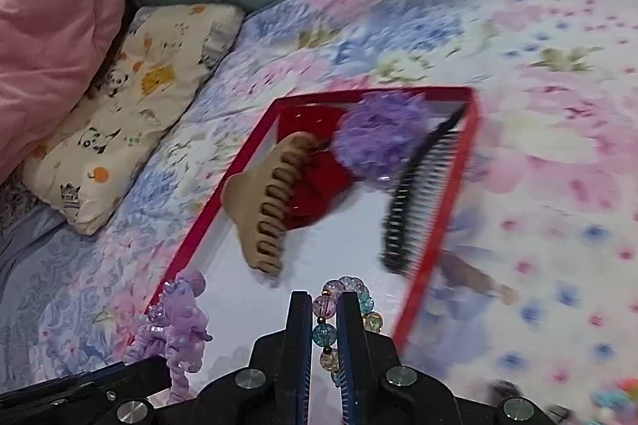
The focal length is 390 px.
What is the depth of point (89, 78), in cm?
54.6
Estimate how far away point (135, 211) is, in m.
0.46
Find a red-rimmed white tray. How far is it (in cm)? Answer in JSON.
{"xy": [244, 303], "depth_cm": 29.3}
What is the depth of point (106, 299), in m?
0.39
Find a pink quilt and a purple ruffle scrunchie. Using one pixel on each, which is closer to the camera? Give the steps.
Pink quilt: at (7, 46), depth ~ 41.4 cm
Purple ruffle scrunchie: at (379, 134), depth ~ 28.6 cm
Depths: 28.6 < 41.4
Closer to the camera: purple ruffle scrunchie
